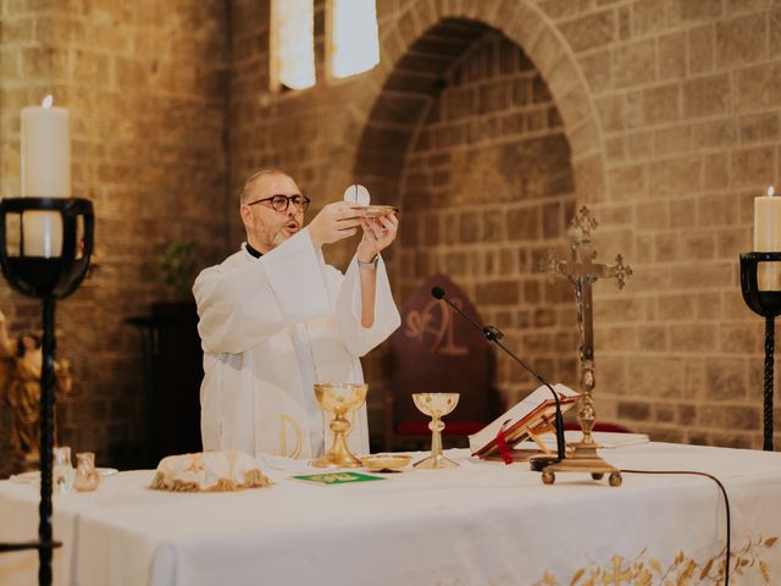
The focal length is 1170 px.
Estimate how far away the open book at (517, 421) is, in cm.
315.3
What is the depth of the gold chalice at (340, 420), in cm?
299.6
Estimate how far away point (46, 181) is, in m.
2.143
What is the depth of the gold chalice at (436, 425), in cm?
302.7
